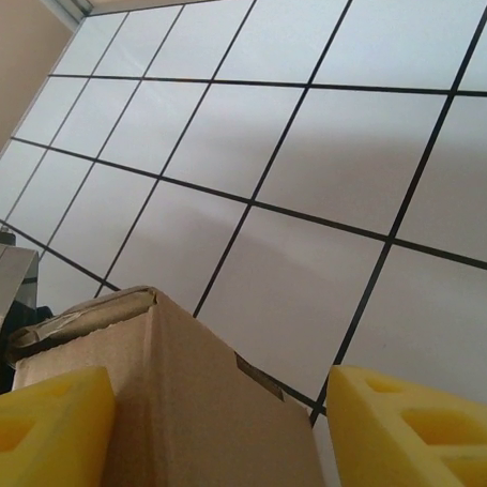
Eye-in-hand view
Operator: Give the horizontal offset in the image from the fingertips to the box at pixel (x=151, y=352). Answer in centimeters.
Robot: left by 1.5 cm
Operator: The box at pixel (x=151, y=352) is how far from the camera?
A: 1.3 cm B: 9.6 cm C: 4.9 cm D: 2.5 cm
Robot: B
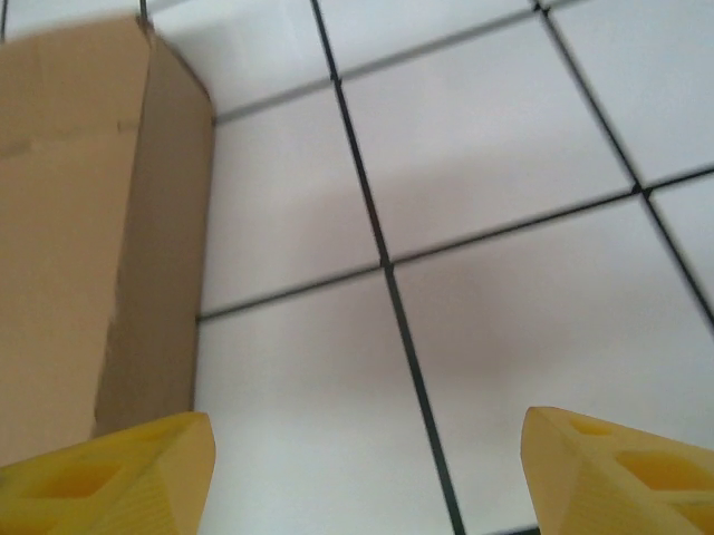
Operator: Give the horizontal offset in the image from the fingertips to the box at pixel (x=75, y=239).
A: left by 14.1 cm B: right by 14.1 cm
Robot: A
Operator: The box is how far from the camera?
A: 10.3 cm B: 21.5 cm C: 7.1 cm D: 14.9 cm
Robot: B
